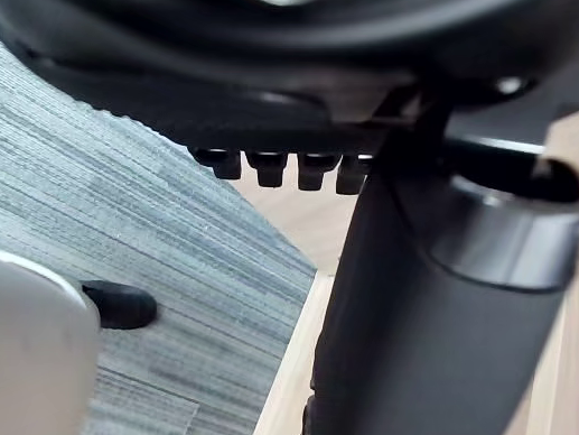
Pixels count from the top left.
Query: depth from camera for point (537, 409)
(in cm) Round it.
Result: About 25 cm.
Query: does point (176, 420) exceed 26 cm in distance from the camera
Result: Yes.
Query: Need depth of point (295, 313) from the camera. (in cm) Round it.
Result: About 65 cm.
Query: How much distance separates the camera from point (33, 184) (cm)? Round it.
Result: About 49 cm.
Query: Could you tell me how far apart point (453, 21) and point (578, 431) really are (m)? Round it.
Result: About 0.35 m.
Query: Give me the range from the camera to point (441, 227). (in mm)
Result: About 48 mm.
